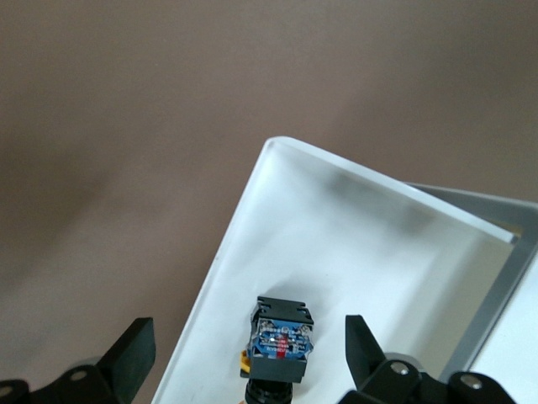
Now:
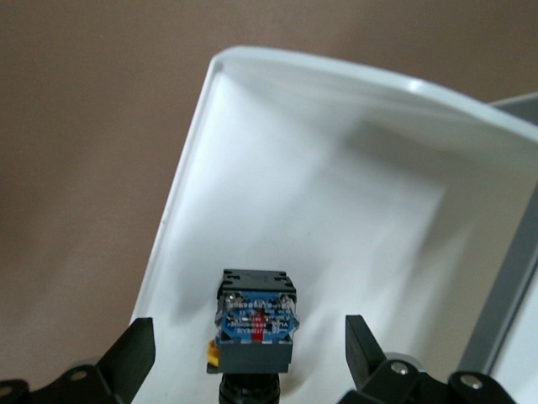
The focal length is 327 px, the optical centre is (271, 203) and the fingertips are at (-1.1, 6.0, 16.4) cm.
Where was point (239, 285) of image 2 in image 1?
[271, 314]
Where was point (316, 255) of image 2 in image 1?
[330, 292]
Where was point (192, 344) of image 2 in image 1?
[226, 351]
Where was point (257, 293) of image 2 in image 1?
[284, 322]
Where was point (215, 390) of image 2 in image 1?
[242, 389]
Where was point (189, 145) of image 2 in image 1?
[244, 201]
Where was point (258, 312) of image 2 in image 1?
[283, 336]
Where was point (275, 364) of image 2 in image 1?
[291, 375]
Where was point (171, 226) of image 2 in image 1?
[222, 261]
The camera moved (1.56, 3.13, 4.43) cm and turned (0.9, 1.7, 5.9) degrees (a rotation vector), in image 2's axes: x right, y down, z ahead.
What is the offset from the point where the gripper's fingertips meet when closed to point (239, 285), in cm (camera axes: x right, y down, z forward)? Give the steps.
Match in image 1: (271, 314)
Lens distortion: small
With the camera's turn undone = (271, 314) rotated by (-0.9, -1.7, -5.9) degrees = (273, 320)
Shift in y = 320 - 285 = 35 px
Pixels from centre = 320 - 203 = 117 px
Depth = (focal length * move down - pixels from centre * move ahead) / shift = (327 * 3.13 - 117 * 4.43) / 35 = (1023.51 - 518.31) / 35 = 505.2 / 35 = 14.4 cm
Right of the camera = (x - centre x) * depth / focal length = (239 - 271) * 14.4 / 327 = -1.4 cm
Down from the camera = (y - centre y) * depth / focal length = (285 - 203) * 14.4 / 327 = 3.6 cm
From the fingertips = (right, down, depth) - fingertips = (-1.4, 3.6, 14.4) - (-1.1, 6.0, 16.4) = (-0.3, -2.4, -2.0) cm
Is that point where the fingertips would close? no
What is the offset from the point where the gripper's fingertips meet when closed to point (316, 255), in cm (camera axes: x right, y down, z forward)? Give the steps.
Match in image 1: (330, 292)
Lens distortion: small
With the camera's turn undone = (330, 292) rotated by (-0.9, -1.7, -5.9) degrees = (329, 291)
Shift in y = 291 - 255 = 36 px
Pixels from centre = 291 - 203 = 88 px
Depth = (focal length * move down - pixels from centre * move ahead) / shift = (327 * 3.13 - 88 * 4.43) / 36 = (1023.51 - 389.84) / 36 = 633.67 / 36 = 17.6 cm
Right of the camera = (x - centre x) * depth / focal length = (316 - 271) * 17.6 / 327 = 2.4 cm
Down from the camera = (y - centre y) * depth / focal length = (255 - 203) * 17.6 / 327 = 2.8 cm
From the fingertips = (right, down, depth) - fingertips = (2.4, 2.8, 17.6) - (-1.1, 6.0, 16.4) = (3.5, -3.2, 1.2) cm
Is that point where the fingertips would close? no
